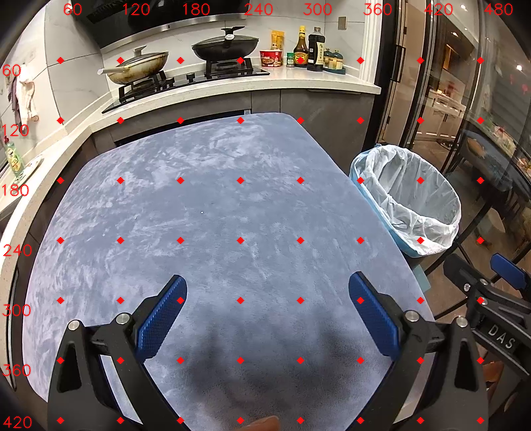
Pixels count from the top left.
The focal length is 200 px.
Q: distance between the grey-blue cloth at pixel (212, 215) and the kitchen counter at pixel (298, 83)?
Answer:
about 27.5 inches
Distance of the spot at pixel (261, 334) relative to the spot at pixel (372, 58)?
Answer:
about 46.0 inches
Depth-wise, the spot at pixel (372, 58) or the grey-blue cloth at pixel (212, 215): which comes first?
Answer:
the grey-blue cloth at pixel (212, 215)
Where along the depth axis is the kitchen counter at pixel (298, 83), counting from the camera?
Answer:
about 27.2 inches
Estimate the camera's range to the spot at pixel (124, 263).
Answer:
about 9.2 inches
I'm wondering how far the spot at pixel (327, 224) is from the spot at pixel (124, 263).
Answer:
about 11.4 inches
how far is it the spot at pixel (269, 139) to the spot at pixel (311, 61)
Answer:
about 31.6 inches
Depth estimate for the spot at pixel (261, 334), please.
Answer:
about 7.1 inches
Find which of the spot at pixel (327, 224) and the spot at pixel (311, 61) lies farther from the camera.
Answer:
the spot at pixel (311, 61)
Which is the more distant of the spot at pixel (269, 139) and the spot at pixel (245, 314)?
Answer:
the spot at pixel (269, 139)
